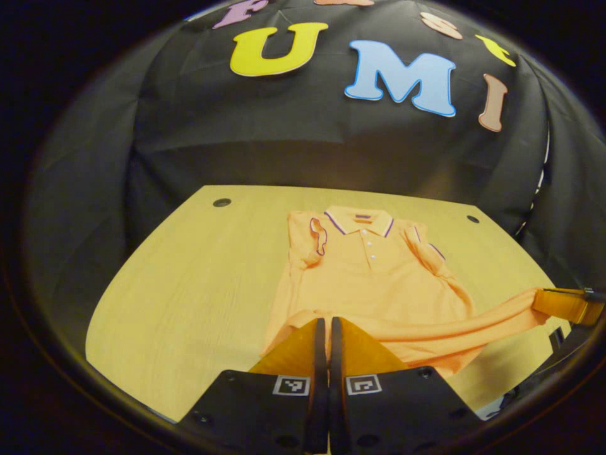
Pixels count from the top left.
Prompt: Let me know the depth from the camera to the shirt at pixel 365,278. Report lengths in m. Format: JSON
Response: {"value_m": 0.340}

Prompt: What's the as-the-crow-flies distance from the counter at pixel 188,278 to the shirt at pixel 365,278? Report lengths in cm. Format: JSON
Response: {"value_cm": 33.6}

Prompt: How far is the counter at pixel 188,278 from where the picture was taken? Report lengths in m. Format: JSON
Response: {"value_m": 0.336}

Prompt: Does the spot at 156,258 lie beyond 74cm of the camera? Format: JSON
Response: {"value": false}

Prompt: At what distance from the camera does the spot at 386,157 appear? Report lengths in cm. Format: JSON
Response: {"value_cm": 61.3}

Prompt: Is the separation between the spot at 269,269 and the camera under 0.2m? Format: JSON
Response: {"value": false}

